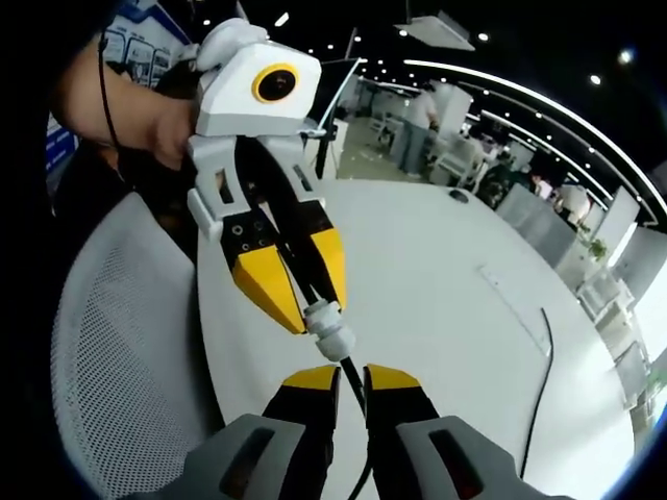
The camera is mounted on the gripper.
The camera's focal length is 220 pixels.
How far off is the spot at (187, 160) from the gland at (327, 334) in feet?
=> 0.4 feet.
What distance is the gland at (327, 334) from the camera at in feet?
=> 0.3 feet.
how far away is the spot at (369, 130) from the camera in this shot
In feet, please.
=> 13.8 feet.
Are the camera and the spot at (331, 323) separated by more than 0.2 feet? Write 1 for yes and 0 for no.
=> 1
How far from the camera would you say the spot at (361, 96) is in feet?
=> 14.4 feet.
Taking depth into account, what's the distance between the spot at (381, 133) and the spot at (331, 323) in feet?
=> 15.6 feet.
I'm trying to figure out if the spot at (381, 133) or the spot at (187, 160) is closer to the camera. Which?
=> The spot at (187, 160).
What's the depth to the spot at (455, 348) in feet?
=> 1.0 feet.
